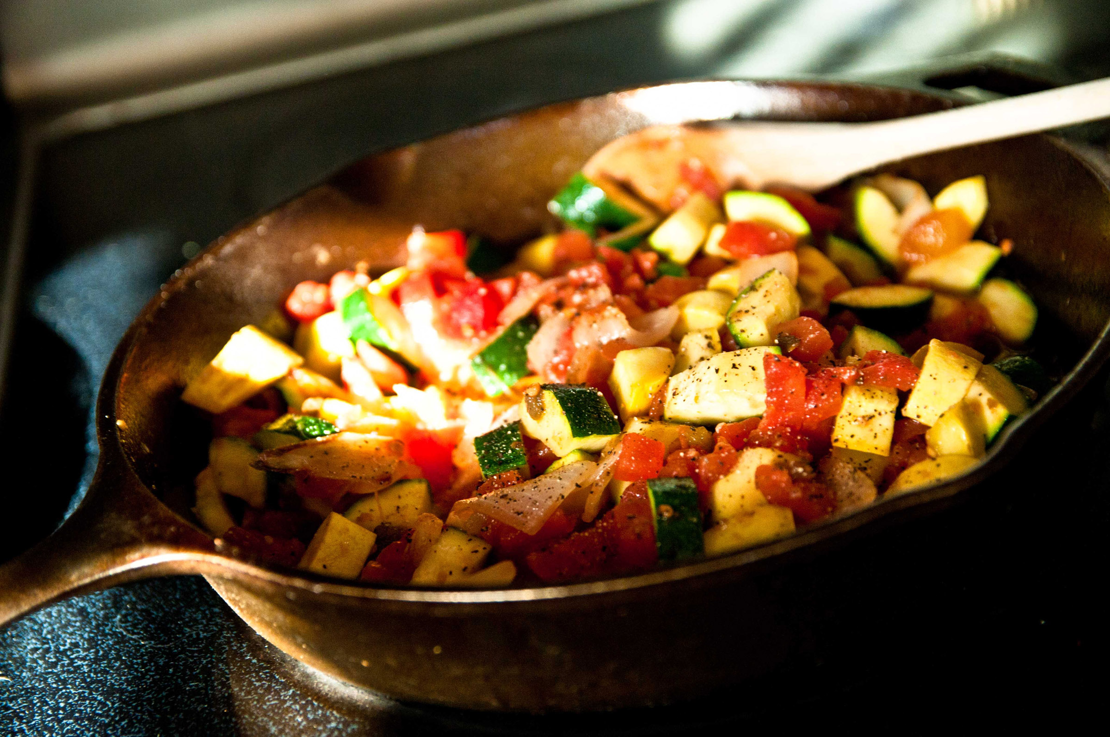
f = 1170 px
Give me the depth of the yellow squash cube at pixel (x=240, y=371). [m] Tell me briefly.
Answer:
It's roughly 0.323m from the lens.
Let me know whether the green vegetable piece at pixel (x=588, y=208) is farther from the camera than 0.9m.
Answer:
No
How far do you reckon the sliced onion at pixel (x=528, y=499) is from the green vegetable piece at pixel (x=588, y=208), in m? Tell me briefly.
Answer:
0.135m or so.
